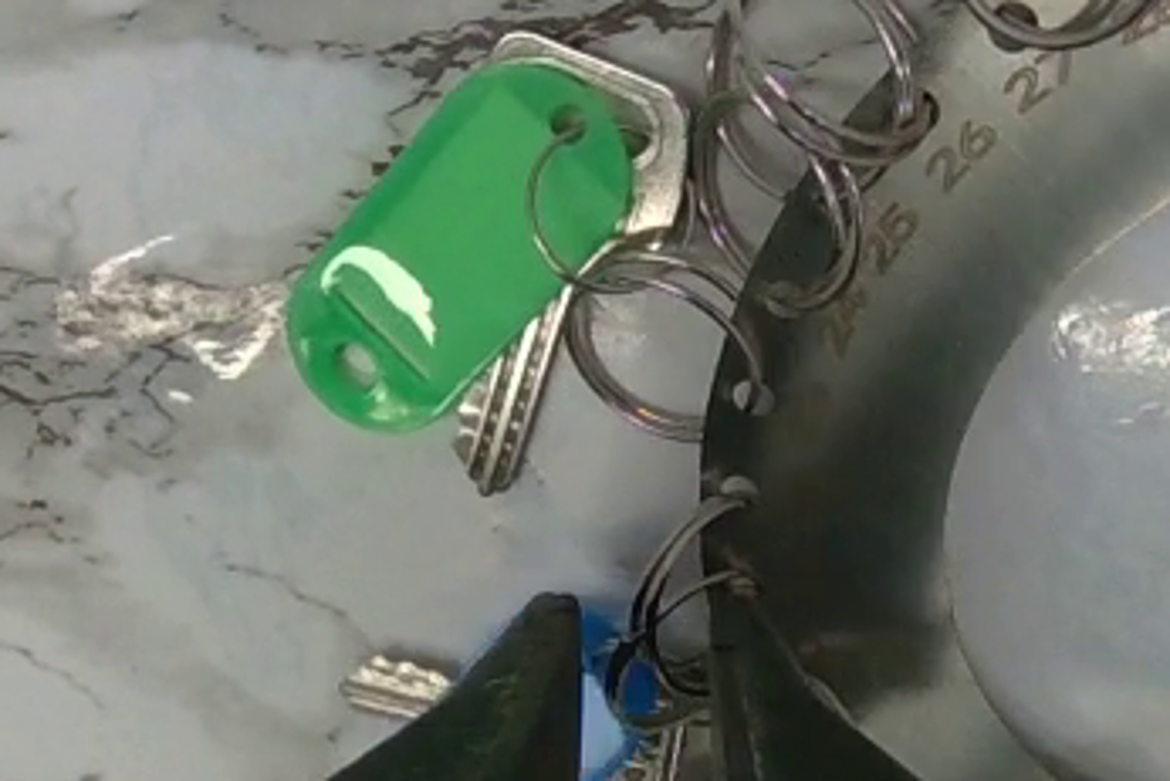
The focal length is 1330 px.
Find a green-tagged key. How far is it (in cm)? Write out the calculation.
Pixel: (434, 275)
Endpoints: (386, 177), (534, 315)
Apparent size = sqrt((534 - 386)^2 + (315 - 177)^2) = 202 px
Actual size ≈ 2.1 cm
Depth = focal length * actual size / apparent size = 1330 * 2.1 / 202 = 13.8 cm
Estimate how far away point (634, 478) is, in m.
0.155
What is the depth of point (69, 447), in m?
0.166
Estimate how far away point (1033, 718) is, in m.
0.161
